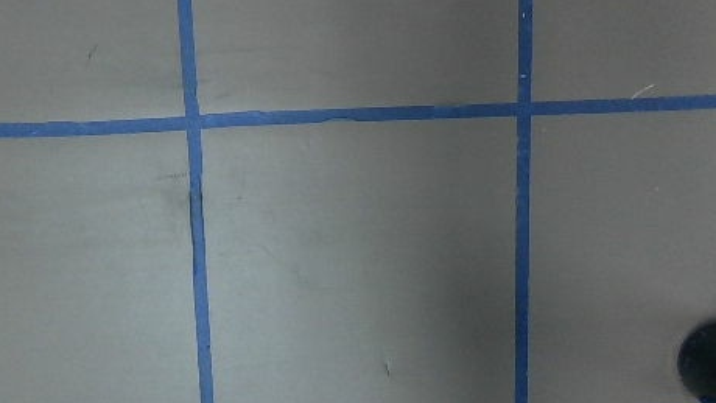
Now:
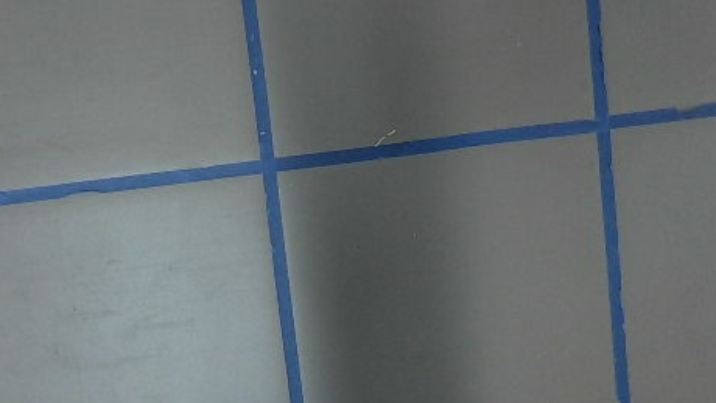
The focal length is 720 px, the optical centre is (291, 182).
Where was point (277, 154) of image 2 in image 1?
[534, 99]
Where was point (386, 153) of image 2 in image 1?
[641, 107]
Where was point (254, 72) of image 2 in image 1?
[522, 15]
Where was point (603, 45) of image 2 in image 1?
out of view
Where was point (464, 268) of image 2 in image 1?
[701, 226]
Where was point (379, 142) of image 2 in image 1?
[635, 95]
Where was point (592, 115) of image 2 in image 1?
out of view
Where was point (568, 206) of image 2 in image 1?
out of view
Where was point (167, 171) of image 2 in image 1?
[425, 106]
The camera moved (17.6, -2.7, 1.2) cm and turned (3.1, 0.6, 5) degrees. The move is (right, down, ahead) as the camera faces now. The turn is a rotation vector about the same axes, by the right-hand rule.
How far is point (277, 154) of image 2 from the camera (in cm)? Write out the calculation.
Same point in image 1: (534, 99)
Lens distortion: small
With the camera's turn undone = (534, 99) rotated by (-3.1, -0.6, -5) degrees = (518, 118)
Shift in x = 518 - 277 = 241 px
Pixels from centre = 518 - 291 = 227 px
Depth = (focal length * move right - pixels from centre * move ahead) / shift = (720 * 17.6 - 227 * 1.2) / 241 = (12672 - 272.4) / 241 = 12399.6 / 241 = 51.5 cm
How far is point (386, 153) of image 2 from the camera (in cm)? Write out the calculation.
Same point in image 1: (641, 107)
Lens distortion: small
With the camera's turn undone = (641, 107) rotated by (-3.1, -0.6, -5) degrees = (624, 117)
Shift in x = 624 - 386 = 238 px
Pixels from centre = 624 - 291 = 333 px
Depth = (focal length * move right - pixels from centre * move ahead) / shift = (720 * 17.6 - 333 * 1.2) / 238 = (12672 - 399.6) / 238 = 12272.4 / 238 = 51.6 cm
